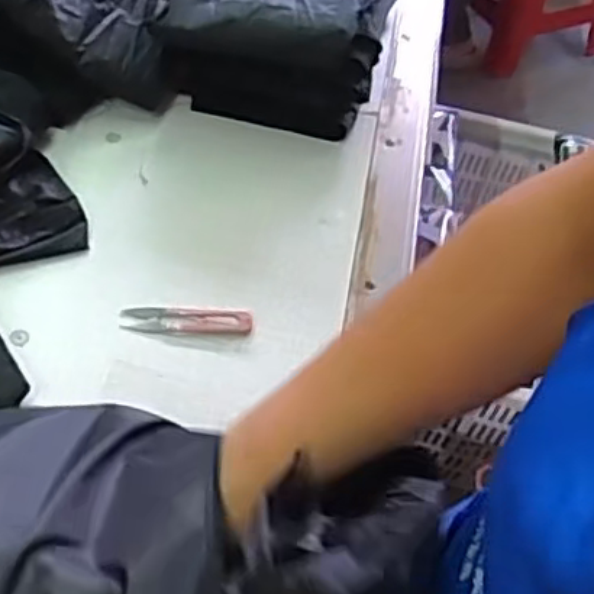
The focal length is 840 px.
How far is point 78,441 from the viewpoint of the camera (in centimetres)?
50.2

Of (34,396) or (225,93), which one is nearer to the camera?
(34,396)

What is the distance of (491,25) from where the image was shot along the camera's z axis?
2.549 m

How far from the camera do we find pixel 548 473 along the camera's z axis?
0.290m

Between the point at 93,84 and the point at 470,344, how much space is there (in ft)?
1.681

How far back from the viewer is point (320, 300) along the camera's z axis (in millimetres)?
711

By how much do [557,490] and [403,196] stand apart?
1.786 feet

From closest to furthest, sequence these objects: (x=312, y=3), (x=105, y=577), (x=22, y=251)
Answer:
1. (x=105, y=577)
2. (x=22, y=251)
3. (x=312, y=3)

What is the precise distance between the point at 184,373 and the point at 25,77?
0.330 metres

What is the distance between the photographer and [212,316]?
68.0 centimetres

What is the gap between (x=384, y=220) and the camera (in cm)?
78.0

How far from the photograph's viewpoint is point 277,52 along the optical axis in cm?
78.1

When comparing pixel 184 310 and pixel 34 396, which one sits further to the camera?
pixel 184 310

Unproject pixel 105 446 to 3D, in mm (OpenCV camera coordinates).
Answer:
(-114, 87, 498)

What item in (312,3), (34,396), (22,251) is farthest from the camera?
(312,3)

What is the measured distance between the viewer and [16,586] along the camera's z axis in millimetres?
412

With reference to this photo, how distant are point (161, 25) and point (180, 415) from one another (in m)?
0.364

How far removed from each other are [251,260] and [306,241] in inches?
2.28

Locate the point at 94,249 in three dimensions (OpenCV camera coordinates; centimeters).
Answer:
(-17.2, -4.0, 70.1)

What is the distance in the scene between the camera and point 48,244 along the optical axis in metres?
0.690

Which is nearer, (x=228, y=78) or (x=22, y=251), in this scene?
(x=22, y=251)

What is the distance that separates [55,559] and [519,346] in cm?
24.8

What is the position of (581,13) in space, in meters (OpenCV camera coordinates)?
(0.877, -0.887, 2.671)
